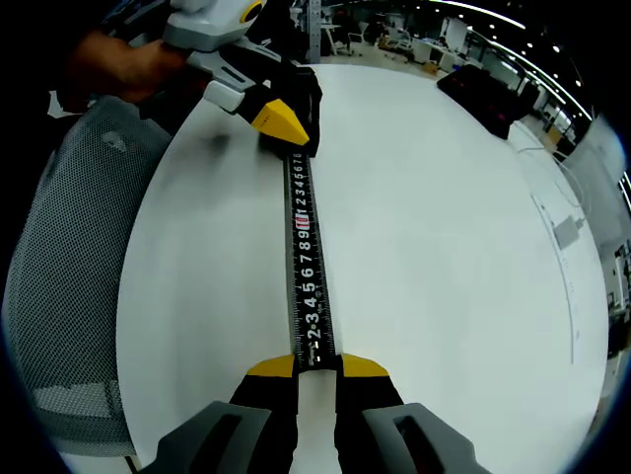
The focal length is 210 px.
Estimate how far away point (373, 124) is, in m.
0.218
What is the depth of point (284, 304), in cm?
14.0
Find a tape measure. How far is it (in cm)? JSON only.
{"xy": [310, 306], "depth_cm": 12.1}
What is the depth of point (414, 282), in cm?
14.5
